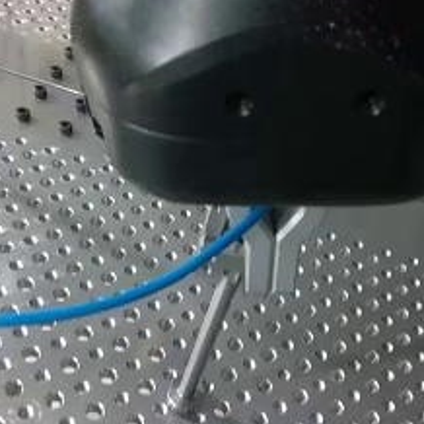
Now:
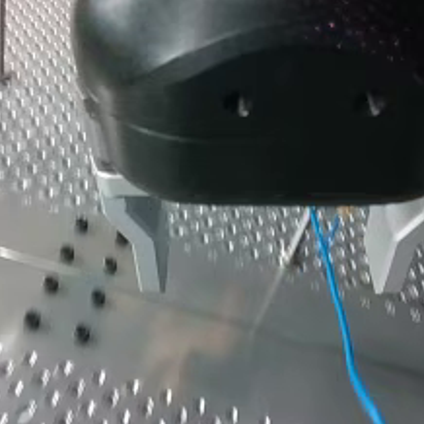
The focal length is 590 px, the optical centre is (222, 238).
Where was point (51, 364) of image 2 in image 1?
[38, 147]
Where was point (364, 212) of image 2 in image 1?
hidden
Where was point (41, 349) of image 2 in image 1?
[31, 135]
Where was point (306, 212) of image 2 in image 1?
hidden
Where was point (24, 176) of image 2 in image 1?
[23, 14]
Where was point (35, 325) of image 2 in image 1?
[26, 119]
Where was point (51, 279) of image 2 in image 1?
[42, 88]
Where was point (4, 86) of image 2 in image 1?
out of view
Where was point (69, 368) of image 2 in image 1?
[53, 150]
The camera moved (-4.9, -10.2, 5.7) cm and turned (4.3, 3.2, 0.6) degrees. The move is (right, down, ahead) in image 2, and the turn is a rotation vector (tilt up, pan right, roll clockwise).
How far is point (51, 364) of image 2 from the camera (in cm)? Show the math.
Same point in image 1: (38, 147)
Lens distortion: small
Corrected for the turn = (38, 147) rotated by (-4.3, -3.2, -0.6) degrees = (2, 193)
Shift in y = 193 - 364 = -171 px
Pixels from centre = 193 - 238 = -45 px
Depth = (focal length * move down - pixels from centre * move ahead) / shift = (590 * (-10.2) - (-45) * 5.7) / (-171) = (-6018 - (-256.5)) / (-171) = -5761.5 / (-171) = 33.7 cm
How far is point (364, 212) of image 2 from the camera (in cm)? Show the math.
Same point in image 1: hidden, so can't triangulate
Estimated depth ~ 52.7 cm
